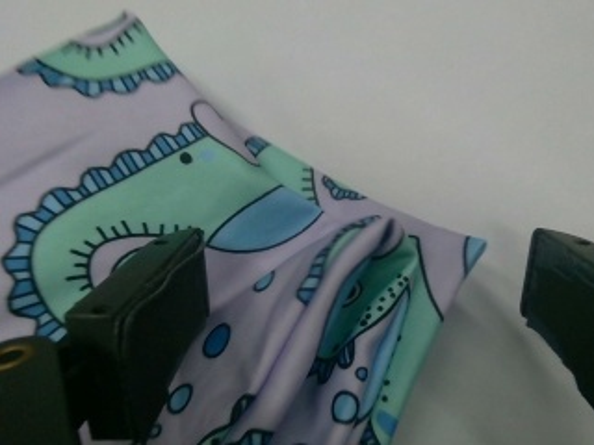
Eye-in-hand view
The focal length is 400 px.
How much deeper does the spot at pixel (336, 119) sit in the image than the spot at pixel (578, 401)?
4.9 cm
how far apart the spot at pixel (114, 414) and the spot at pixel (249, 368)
2.9 cm
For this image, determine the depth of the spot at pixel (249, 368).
8.6 cm
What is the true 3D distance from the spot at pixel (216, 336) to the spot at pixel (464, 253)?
6.5 cm
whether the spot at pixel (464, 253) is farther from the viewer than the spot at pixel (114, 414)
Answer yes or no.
Yes
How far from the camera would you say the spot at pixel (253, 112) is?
14.6 cm
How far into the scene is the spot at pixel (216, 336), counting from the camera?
9.0 cm
